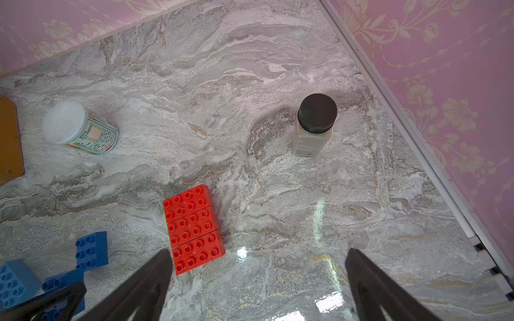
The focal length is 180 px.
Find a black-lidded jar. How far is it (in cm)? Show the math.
Position in the image: (318, 109)
Opposite edges: (296, 122), (332, 128)
Size in pixels = sqrt((332 - 296)^2 + (128 - 122)^2) = 36 px
Physical size ≈ 4.1 cm
Distance from the camera = focal length * physical size / size in pixels = 180 * 4.1 / 36 = 20.5 cm
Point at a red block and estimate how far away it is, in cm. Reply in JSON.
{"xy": [200, 251], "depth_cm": 24.0}
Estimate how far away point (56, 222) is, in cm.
31.1
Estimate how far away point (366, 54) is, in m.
0.401
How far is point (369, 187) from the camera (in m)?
0.278
